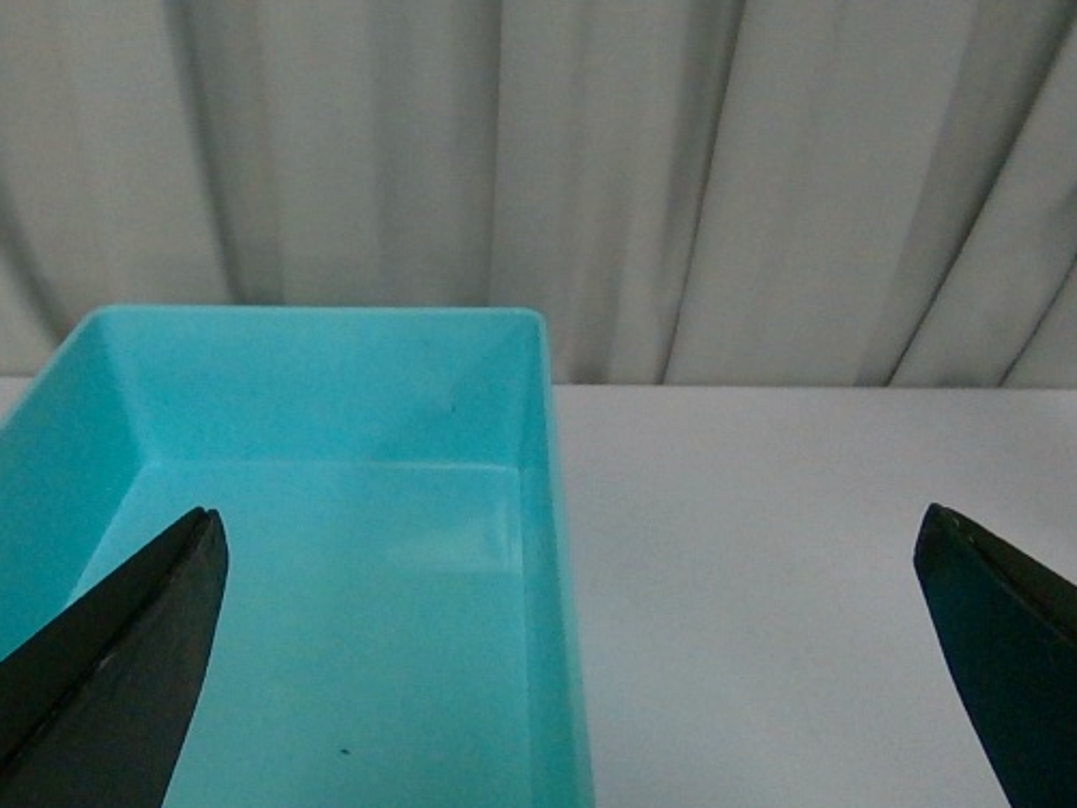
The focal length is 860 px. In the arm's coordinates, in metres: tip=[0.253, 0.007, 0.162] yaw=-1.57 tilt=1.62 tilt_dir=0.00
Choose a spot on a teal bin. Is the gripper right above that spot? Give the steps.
Teal bin: at (392, 688)
Spot straight below the gripper: below the image
Error right in the image ≈ -0.041 m
Error up in the image ≈ 0.178 m
Image right, in the arm's axes = (cos(yaw), sin(yaw)) = (cos(-1.57), sin(-1.57)) = (0.001, -1.000)
Image up, in the arm's axes = (-sin(yaw), cos(yaw)) = (1.000, 0.001)
Move = error right * image right + error up * image up = -0.041 * (0.001, -1.000) + 0.178 * (1.000, 0.001) = (0.178, 0.041) m
Goal = tip + move = (0.253, 0.007) + (0.178, 0.041) = (0.431, 0.048) m
Distance to move = sqrt(0.178^2 + 0.041^2) = 0.183 m
Lined up (within 0.02 m)? 0.183 >= 0.02, so no
